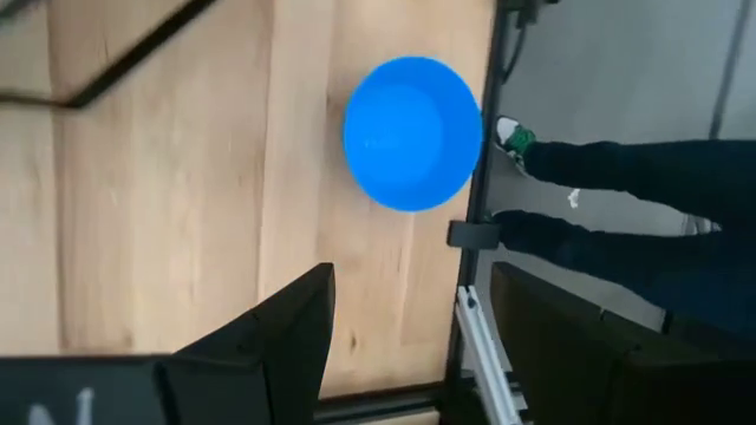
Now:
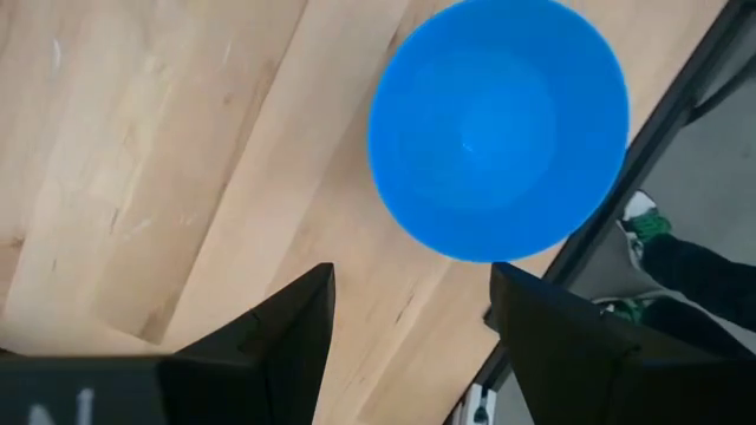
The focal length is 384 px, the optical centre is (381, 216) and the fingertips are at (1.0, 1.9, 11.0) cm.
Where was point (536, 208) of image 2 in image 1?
[448, 165]
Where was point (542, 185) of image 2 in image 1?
[445, 151]
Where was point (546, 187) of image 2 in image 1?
[447, 151]
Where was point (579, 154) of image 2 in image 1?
[457, 126]
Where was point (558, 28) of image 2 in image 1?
[422, 68]
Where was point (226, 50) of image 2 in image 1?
[228, 146]
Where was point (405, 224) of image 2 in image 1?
[388, 202]
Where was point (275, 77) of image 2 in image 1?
[265, 148]
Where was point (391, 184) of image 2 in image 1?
[368, 184]
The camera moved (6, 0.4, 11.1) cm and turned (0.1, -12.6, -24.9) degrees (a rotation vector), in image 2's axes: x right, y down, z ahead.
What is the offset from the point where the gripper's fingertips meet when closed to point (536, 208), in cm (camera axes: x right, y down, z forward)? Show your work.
In image 1: (448, 165)
Lens distortion: small, but the point shifts too little to triangulate reliably
Estimated depth: about 19.8 cm
Right of the camera = (x - centre x) * depth / focal length = (536 - 381) * 19.8 / 384 = 8.0 cm
Down from the camera = (y - centre y) * depth / focal length = (208 - 216) * 19.8 / 384 = -0.4 cm
Offset = (right, down, depth) - fingertips = (8.0, -0.4, 19.8) - (1.0, 1.9, 11.0) = (7.0, -2.3, 8.8) cm
Between the fingers? no
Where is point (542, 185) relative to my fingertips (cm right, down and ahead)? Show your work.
In image 1: (445, 151)
Lens distortion: small
Corrected for the turn = (445, 151) rotated by (-0.1, 12.6, 24.9) degrees = (557, 201)
Shift in y = 201 - 185 = 16 px
Pixels from centre = 201 - 216 = -15 px
Depth = (focal length * move down - pixels from centre * move ahead) / shift = (384 * 0.4 - (-15) * 11.1) / 16 = (153.6 - (-166.5)) / 16 = 320.1 / 16 = 20.0 cm
Right of the camera = (x - centre x) * depth / focal length = (542 - 381) * 20.0 / 384 = 8.4 cm
Down from the camera = (y - centre y) * depth / focal length = (185 - 216) * 20.0 / 384 = -1.6 cm
Offset = (right, down, depth) - fingertips = (8.4, -1.6, 20.0) - (1.0, 1.9, 11.0) = (7.4, -3.5, 9.0) cm
Between the fingers? no
